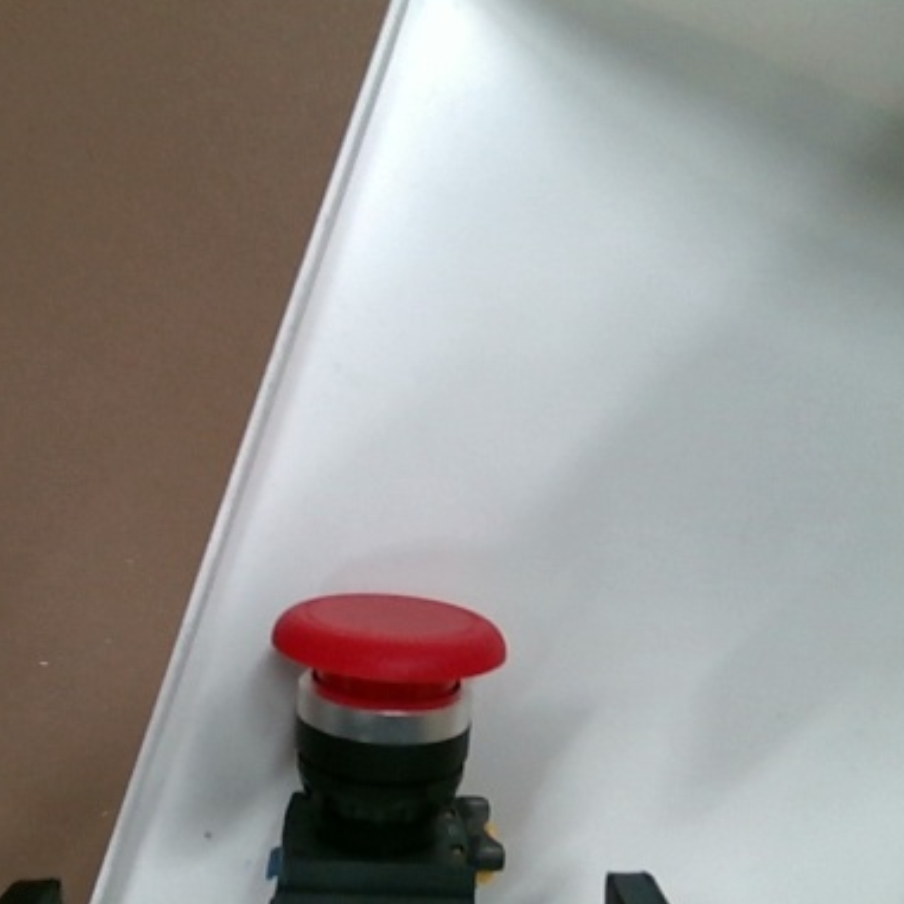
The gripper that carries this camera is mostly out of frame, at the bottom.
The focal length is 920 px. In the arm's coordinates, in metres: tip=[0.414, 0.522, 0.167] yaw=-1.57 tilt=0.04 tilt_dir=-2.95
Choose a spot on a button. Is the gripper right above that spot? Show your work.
Button: pixel (378, 815)
Where the gripper would land: (333, 890)
Gap right in the image ≈ 0.009 m
Gap up in the image ≈ 0.019 m
Image right, in the arm's axes = (cos(yaw), sin(yaw)) = (cos(-1.57), sin(-1.57)) = (0.001, -1.000)
Image up, in the arm's axes = (-sin(yaw), cos(yaw)) = (1.000, 0.001)
Move = gap right × image right + gap up × image up = 0.009 × (0.001, -1.000) + 0.019 × (1.000, 0.001) = (0.019, -0.009) m
New position = tip + move = (0.414, 0.522) + (0.019, -0.009) = (0.433, 0.513) m
Length of the move = √(0.019² + (-0.009)²) = 0.021 m
Lined up (within 0.02 m)? 0.021 ≥ 0.02, so no
